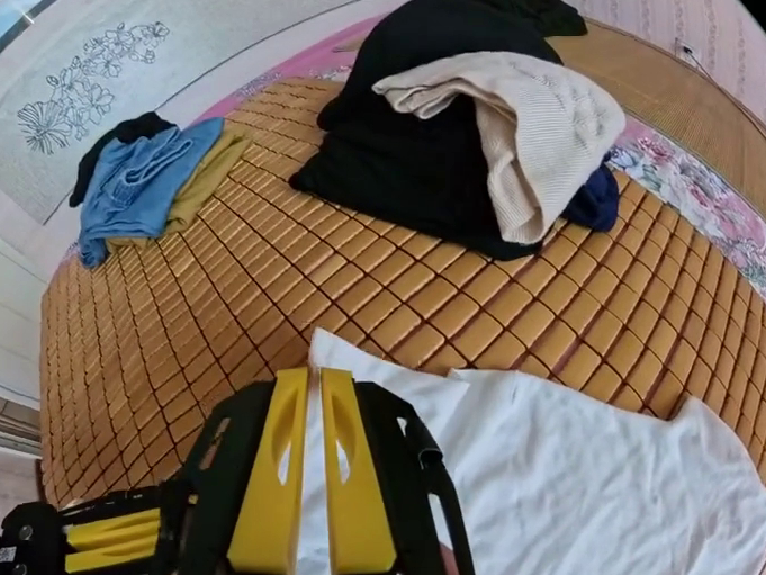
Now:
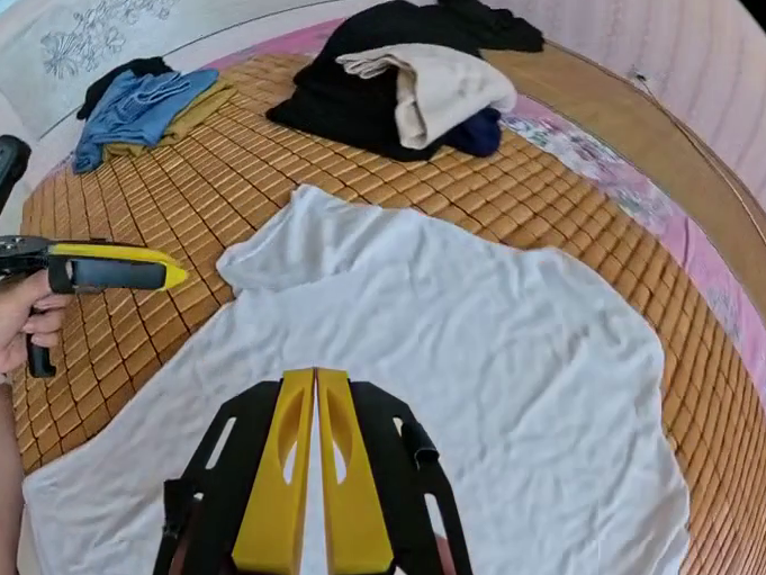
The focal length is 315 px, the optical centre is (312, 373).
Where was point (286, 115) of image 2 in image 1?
[317, 181]
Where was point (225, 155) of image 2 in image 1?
[244, 254]
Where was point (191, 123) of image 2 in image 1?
[199, 198]
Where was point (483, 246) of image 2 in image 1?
[625, 431]
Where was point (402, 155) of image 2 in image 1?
[500, 251]
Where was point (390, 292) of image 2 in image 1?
[498, 531]
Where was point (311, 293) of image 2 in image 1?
hidden
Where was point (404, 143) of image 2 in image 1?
[507, 236]
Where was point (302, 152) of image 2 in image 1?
[347, 249]
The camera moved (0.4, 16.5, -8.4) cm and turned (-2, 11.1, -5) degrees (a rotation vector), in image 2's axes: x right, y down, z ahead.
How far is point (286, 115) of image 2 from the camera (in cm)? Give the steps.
Same point in image 1: (317, 181)
Lens distortion: too large to triangulate
Depth ≈ 36.9 cm
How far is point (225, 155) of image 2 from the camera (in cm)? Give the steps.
Same point in image 1: (244, 254)
Lens distortion: too large to triangulate
Depth ≈ 38.1 cm
